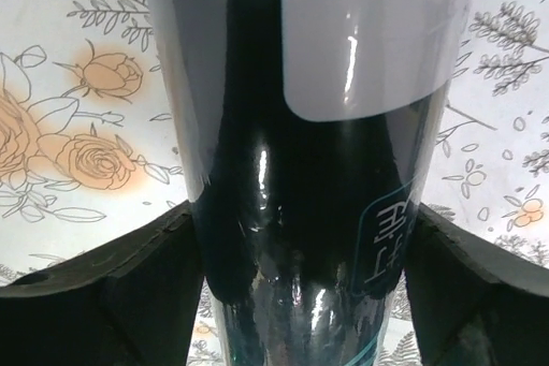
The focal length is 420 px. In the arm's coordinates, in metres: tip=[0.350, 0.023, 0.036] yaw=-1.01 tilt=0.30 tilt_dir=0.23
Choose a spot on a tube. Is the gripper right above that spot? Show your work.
Tube: at (307, 211)
Going straight down, the gripper lands at: (303, 205)
Gap right in the image ≈ -0.003 m
Gap up in the image ≈ 0.038 m
Image right, in the arm's axes = (cos(yaw), sin(yaw)) = (cos(-1.01), sin(-1.01)) = (0.532, -0.847)
Image up, in the arm's axes = (-sin(yaw), cos(yaw)) = (0.847, 0.532)
Move = gap right × image right + gap up × image up = -0.003 × (0.532, -0.847) + 0.038 × (0.847, 0.532) = (0.031, 0.023) m
Goal = tip + move = (0.350, 0.023) + (0.031, 0.023) = (0.381, 0.046) m
Distance to move = √(0.031² + 0.023²) = 0.039 m
Lined up (within 0.02 m)? 0.039 ≥ 0.02, so no
